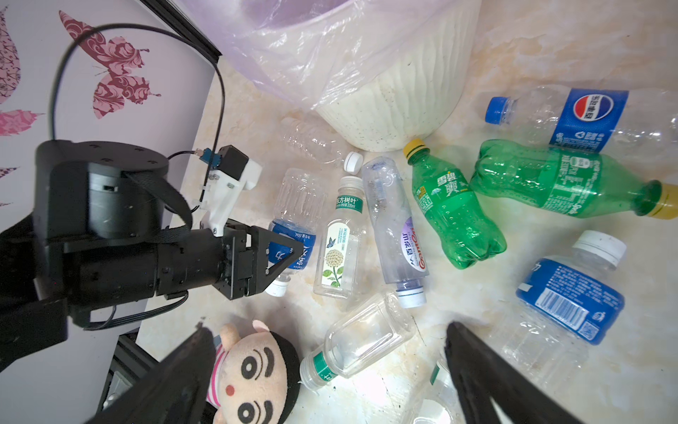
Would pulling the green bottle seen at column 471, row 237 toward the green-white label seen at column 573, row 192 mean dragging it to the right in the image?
yes
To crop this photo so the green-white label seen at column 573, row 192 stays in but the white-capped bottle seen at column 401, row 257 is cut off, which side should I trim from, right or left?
left
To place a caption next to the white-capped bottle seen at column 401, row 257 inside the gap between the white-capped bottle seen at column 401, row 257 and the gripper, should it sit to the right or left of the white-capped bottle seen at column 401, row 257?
left
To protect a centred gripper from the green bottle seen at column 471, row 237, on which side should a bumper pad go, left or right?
right
